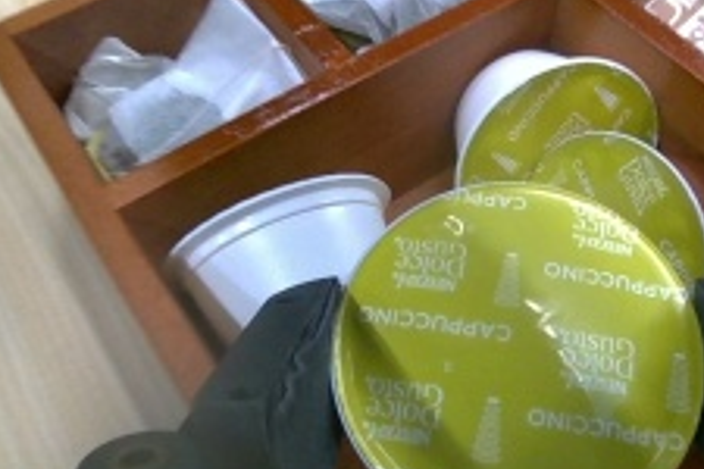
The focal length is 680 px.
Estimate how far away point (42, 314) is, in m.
0.182
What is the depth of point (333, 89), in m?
0.152
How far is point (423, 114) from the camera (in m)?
0.175
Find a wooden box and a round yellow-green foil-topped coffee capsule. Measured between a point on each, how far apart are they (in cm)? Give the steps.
Wooden box: at (361, 120), depth ≈ 16.3 cm
Round yellow-green foil-topped coffee capsule: at (517, 354), depth ≈ 8.6 cm
Offset across the image ≈ 5.7 cm
Depth offset = 16.3 − 8.6 = 7.7 cm
Distance = √(offset across the image² + depth offset²) = √(5.7² + 7.7²) = 9.6 cm
